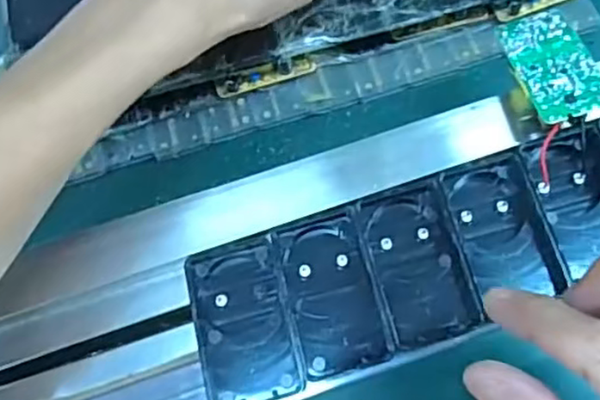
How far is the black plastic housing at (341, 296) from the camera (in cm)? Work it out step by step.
Endpoints: (312, 222), (352, 371)
Real size ≈ 7.5 cm
Size in pixels = √((352 − 312)² + (371 − 222)²) = 154 px
Focal length ≈ 640 px
Distance = focal length × real size ÷ size in pixels = 640 × 7.5 ÷ 154 = 31.2 cm
